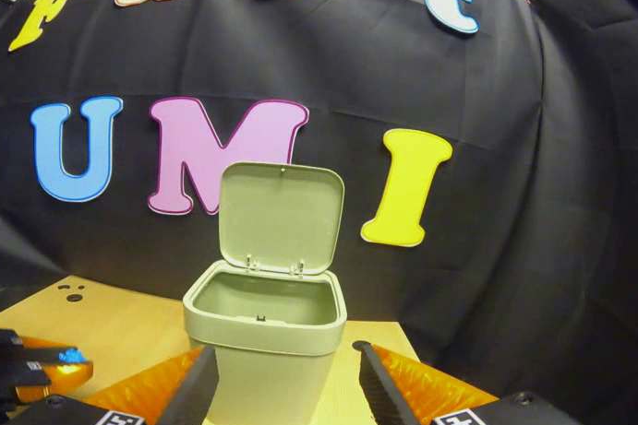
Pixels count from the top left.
Measure how far the pale green bin at pixel column 265, row 303 and the lid at pixel column 282, row 200 are from each other. Use a full sentence.
Taking depth into account, the pale green bin at pixel column 265, row 303 and the lid at pixel column 282, row 200 are 233 millimetres apart.

Set the gripper width for the lid: how wide is it? Use a full sentence.
Width-wise, the lid comes in at 191 millimetres.

The pale green bin or the lid: which one is nearer the camera? Use a full sentence.
Measured from the camera, the closer of the pale green bin and the lid is the lid.

